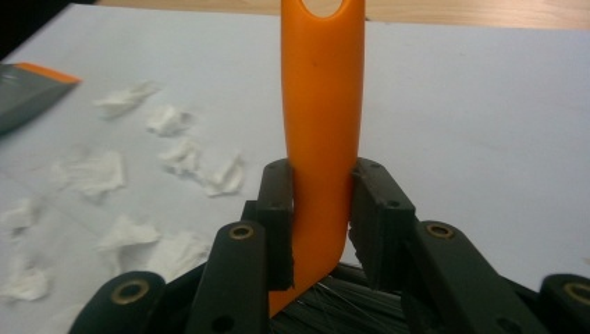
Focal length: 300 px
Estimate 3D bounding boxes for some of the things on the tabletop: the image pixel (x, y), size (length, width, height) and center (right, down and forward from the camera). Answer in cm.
1. crumpled white paper: [125, 231], [4.2, 3.2, 2.5], [-12.1, 5.5, 22.5] cm

